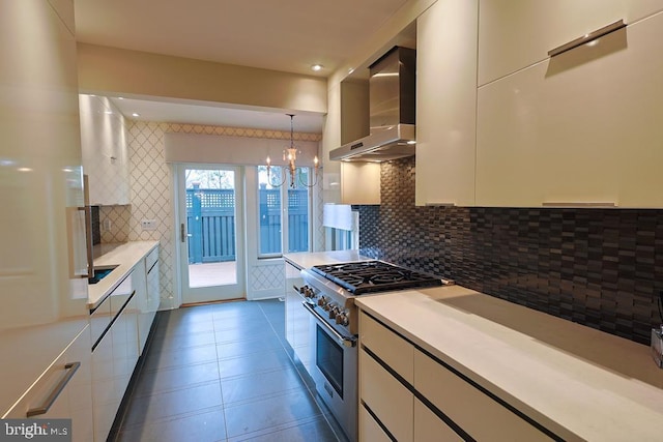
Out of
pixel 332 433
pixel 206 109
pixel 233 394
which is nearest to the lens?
pixel 332 433

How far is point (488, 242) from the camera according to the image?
1679 millimetres

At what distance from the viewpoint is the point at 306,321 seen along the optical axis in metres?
2.46

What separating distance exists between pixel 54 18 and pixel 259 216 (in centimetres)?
359

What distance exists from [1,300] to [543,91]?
172 centimetres

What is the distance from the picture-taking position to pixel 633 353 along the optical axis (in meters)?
1.02

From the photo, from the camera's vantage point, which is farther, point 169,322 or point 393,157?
point 169,322

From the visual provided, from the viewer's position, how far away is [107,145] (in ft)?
9.57

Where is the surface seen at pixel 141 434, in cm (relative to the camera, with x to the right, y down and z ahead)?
(-122, 137, 198)

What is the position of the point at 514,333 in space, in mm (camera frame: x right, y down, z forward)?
(708, 437, 1195)

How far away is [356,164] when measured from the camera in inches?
103

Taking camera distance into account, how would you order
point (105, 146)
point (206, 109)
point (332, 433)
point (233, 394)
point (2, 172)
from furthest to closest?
point (206, 109) → point (105, 146) → point (233, 394) → point (332, 433) → point (2, 172)

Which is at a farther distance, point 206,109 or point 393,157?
point 206,109

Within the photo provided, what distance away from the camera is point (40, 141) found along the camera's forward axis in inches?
41.8

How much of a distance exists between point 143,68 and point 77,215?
56.4 inches

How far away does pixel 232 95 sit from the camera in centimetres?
247

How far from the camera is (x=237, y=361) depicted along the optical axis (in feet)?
9.42

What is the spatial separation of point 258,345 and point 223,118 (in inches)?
107

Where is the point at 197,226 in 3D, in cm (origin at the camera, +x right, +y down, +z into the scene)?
(-195, 8, 450)

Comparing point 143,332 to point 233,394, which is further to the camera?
point 143,332

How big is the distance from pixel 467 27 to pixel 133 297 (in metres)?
2.91

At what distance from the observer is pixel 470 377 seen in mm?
951

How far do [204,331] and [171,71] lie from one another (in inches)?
106
